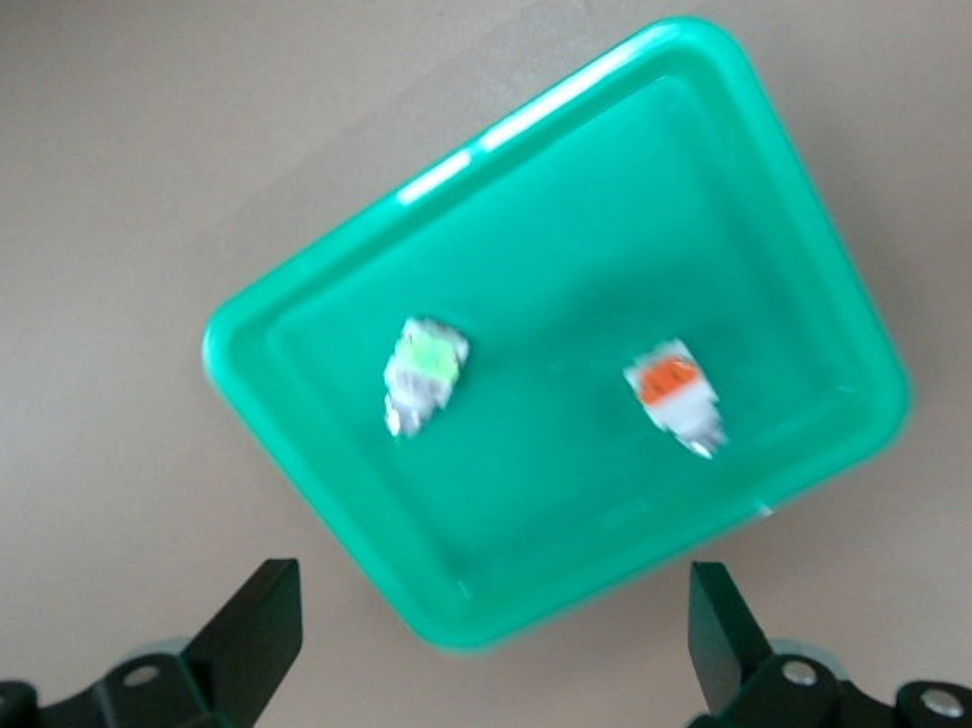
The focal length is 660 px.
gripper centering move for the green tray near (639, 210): Right: 0.065 meters and up: 0.109 meters
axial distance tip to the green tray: 0.209 meters
